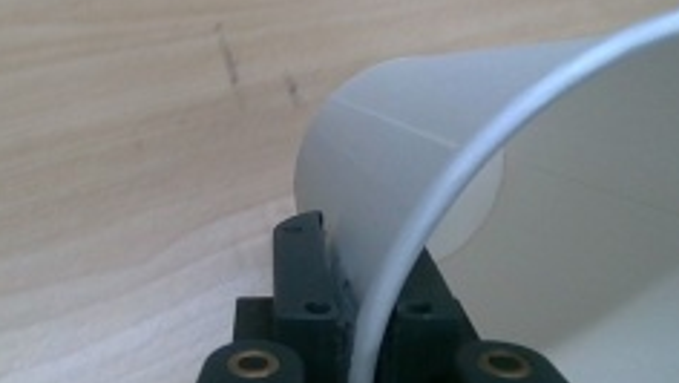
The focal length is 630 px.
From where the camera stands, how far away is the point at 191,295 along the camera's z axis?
0.210 meters

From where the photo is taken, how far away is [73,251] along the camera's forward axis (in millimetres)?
211

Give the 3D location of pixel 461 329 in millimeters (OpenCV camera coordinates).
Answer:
(15, 18, 81)

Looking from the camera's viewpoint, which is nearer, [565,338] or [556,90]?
[556,90]

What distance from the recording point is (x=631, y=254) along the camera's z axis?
169 mm

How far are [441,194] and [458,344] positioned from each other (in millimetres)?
19

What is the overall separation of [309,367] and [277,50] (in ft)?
0.641

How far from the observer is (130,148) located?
23.0 cm

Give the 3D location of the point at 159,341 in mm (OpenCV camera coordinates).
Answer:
(-61, 50, 202)

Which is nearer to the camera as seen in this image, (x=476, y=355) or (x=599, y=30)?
(x=476, y=355)

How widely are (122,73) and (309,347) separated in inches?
7.69

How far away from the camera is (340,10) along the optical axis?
0.880 feet

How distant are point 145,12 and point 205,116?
0.183ft

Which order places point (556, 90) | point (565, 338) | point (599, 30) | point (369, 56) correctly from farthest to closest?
point (599, 30) > point (369, 56) > point (565, 338) > point (556, 90)

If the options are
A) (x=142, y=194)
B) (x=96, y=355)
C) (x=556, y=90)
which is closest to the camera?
(x=556, y=90)

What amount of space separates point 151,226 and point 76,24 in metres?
0.096

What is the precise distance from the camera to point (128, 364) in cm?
19.8

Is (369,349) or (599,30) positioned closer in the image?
(369,349)

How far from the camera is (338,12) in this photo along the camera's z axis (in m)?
0.268

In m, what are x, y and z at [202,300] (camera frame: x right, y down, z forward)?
(-0.047, 0.038, 0.210)

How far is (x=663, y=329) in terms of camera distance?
157mm

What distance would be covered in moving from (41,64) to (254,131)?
3.54 inches

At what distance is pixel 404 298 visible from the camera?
0.273ft
